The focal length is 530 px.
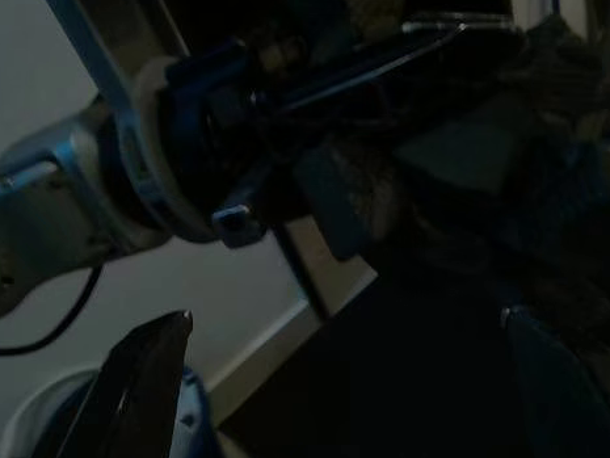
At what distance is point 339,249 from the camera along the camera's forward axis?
0.134m

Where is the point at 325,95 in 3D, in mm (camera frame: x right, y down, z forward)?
(5, -33, 132)

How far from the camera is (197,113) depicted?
15.6 cm

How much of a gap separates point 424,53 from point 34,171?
144 mm

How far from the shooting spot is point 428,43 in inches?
4.88

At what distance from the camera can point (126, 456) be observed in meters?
0.074

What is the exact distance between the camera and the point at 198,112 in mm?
156

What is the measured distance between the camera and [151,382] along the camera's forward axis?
0.291 feet

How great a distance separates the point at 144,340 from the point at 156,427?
16 millimetres

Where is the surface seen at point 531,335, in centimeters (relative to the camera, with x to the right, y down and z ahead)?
(4.0, 1.9, 9.3)

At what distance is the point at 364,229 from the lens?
0.130 m

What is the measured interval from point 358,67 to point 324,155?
2.2cm

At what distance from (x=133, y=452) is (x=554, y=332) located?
0.069 m

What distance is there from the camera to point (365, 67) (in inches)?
5.05

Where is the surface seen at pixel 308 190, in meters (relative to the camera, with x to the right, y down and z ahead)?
(0.001, -0.009, 0.134)

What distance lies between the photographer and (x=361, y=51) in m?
0.130

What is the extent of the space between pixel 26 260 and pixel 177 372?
0.139 m

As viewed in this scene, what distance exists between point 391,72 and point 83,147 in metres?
0.112
